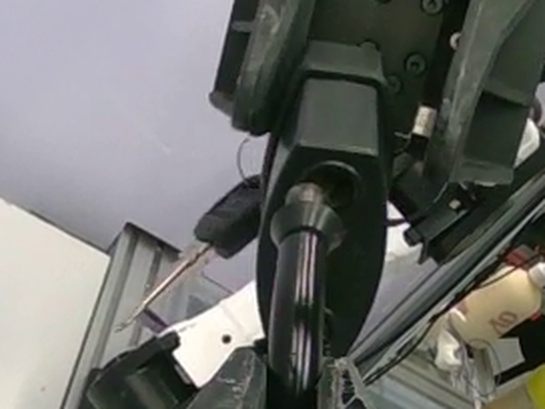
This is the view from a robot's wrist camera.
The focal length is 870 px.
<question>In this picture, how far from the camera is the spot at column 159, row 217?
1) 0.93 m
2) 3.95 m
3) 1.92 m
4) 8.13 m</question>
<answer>1) 0.93 m</answer>
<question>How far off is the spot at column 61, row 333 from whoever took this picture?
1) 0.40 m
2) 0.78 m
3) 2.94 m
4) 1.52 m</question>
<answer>2) 0.78 m</answer>
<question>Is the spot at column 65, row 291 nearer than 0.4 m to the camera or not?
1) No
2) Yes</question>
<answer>1) No</answer>
